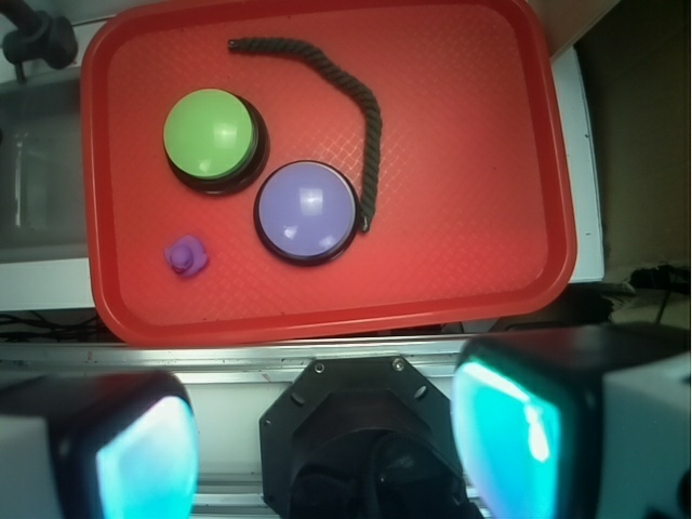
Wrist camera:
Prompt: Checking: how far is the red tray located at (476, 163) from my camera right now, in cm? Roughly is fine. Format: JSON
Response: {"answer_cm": 31}

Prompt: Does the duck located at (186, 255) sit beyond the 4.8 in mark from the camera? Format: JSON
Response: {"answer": true}

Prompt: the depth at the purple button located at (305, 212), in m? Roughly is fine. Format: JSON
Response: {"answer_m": 0.27}

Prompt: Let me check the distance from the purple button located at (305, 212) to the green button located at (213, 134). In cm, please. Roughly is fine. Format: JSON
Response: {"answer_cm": 9}

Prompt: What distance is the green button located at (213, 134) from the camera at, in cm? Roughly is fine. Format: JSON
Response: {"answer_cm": 27}

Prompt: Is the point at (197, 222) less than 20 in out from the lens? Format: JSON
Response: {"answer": true}

